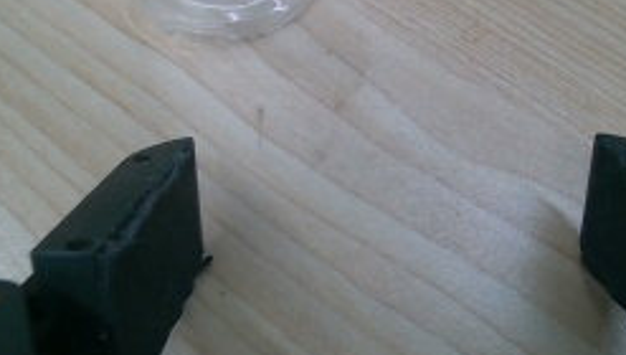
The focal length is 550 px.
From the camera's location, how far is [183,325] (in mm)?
100

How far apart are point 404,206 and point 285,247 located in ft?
0.079

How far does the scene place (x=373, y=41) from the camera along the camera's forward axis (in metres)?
0.124

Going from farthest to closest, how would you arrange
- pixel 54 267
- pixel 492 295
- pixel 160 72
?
pixel 160 72, pixel 492 295, pixel 54 267

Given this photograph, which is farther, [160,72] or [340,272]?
[160,72]

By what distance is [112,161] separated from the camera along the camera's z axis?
11.5cm

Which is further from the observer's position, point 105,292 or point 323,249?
point 323,249

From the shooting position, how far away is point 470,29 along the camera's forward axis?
12.5cm

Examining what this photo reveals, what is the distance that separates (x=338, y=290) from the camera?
10.1 centimetres

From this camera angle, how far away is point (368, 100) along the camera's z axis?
117 mm

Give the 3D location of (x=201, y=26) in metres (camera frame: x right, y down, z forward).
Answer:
(-0.026, -0.035, 0.128)

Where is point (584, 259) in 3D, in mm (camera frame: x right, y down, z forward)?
(50, 15, 99)

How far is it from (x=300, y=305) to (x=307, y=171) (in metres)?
0.026

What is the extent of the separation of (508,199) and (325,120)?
0.040 m

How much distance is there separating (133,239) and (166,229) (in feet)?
0.033

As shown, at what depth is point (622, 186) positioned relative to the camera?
2.97 inches

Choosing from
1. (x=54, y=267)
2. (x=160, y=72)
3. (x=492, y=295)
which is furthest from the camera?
(x=160, y=72)

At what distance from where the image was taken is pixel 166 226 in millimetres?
75

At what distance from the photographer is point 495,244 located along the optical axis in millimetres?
102

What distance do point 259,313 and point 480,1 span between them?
8.8cm

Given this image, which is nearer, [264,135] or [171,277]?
[171,277]

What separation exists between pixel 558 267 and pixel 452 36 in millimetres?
56

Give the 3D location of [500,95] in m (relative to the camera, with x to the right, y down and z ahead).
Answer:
(0.041, -0.018, 0.116)
